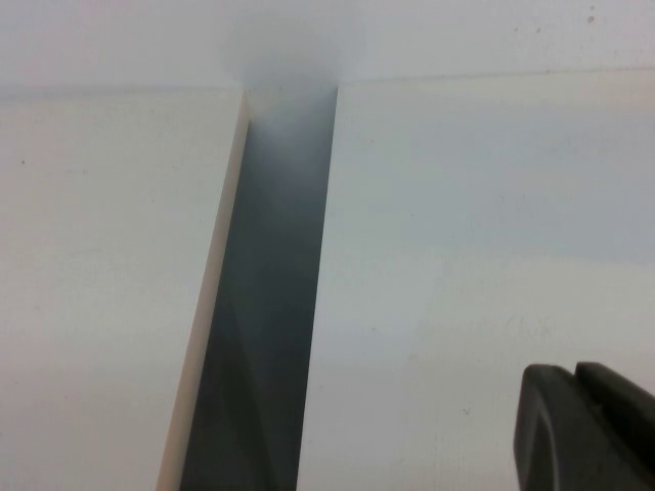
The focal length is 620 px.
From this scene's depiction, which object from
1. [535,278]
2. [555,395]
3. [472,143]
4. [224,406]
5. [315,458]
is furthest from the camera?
[224,406]

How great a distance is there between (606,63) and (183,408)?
488 mm

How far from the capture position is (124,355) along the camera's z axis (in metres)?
0.360

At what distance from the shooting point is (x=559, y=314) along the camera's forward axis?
36.1cm

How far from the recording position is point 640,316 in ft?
1.169

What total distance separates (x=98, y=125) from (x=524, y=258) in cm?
38.7

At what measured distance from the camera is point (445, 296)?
0.375 metres

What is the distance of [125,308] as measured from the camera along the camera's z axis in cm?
38.7

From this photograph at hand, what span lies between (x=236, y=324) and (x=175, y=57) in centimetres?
37.2

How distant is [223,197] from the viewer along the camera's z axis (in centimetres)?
47.7

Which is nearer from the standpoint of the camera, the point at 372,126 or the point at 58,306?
the point at 58,306

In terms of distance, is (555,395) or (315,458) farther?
(315,458)

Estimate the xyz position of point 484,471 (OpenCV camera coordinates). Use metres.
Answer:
(0.076, 0.103, 0.295)

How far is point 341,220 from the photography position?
43.0 centimetres

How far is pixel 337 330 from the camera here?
1.162 feet

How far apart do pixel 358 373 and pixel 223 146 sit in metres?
0.269

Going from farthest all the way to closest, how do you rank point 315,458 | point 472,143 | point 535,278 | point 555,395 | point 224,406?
point 224,406 → point 472,143 → point 535,278 → point 315,458 → point 555,395

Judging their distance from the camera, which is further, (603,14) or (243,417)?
(243,417)

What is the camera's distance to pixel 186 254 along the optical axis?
1.389 ft

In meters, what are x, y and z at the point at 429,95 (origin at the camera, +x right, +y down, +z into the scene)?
(0.096, -0.144, 0.562)

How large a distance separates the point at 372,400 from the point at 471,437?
0.052 m

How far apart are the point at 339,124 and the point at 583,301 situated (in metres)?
0.259

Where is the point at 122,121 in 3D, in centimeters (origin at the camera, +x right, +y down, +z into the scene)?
(-18.2, -12.0, 56.4)
